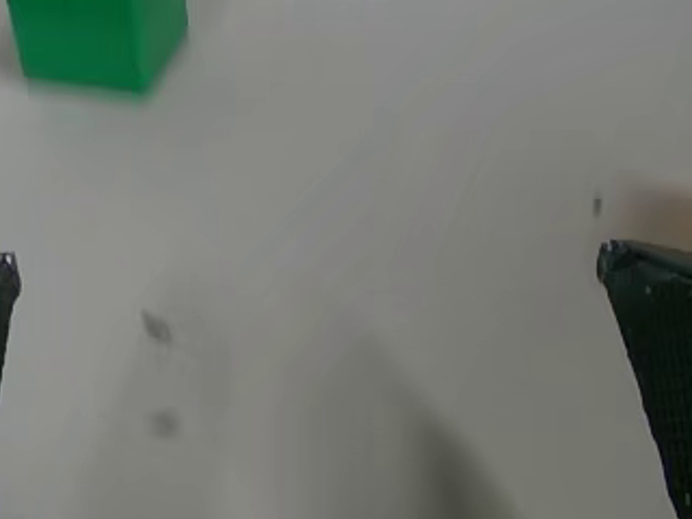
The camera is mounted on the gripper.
Prompt: Which one's further back, the point at (303, 513) or the point at (225, 63)?
(A) the point at (225, 63)
(B) the point at (303, 513)
Response: (A) the point at (225, 63)

Prompt: how far the point at (225, 63) from the point at (251, 344)
(A) 0.058 metres
(B) 0.086 metres
Response: (B) 0.086 metres

Prompt: How far away from the viewer does the point at (269, 414) sit?
(A) 0.598 metres
(B) 1.284 metres
(C) 0.130 metres
(D) 0.279 metres
Response: (C) 0.130 metres

